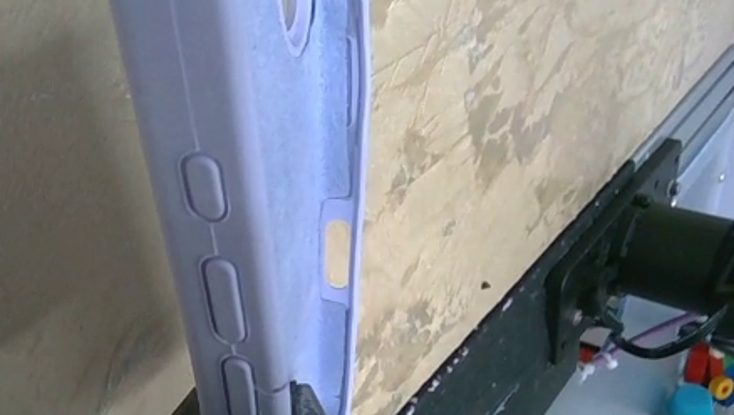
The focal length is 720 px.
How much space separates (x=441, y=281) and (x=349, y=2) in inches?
6.41

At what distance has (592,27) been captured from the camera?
37.7cm

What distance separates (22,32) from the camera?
135 mm

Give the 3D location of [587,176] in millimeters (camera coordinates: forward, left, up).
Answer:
(436, -126, 17)

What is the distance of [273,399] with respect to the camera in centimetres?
9.0

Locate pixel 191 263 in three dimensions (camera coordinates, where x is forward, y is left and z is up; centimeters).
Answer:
(8.1, 2.0, -0.6)

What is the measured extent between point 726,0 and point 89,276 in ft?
1.879

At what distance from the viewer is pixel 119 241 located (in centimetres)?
16.6

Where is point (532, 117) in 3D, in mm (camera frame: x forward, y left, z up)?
(345, -75, 40)

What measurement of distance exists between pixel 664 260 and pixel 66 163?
1.300 ft

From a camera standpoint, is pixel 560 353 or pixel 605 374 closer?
pixel 560 353

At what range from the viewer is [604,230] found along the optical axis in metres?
0.447

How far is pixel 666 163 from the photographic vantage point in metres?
0.526

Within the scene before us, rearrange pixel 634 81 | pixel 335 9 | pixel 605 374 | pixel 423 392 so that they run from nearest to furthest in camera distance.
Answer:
1. pixel 335 9
2. pixel 423 392
3. pixel 634 81
4. pixel 605 374

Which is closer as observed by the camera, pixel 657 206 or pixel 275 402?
pixel 275 402

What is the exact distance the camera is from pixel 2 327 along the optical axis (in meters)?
0.145

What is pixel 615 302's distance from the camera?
492mm

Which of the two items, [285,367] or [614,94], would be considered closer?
[285,367]

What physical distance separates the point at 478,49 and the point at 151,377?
177 mm

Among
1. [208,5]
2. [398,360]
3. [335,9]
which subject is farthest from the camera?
[398,360]

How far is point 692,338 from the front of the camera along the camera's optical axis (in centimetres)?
44.1

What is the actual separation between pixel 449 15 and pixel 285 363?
0.197 m

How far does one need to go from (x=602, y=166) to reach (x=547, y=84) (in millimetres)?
124
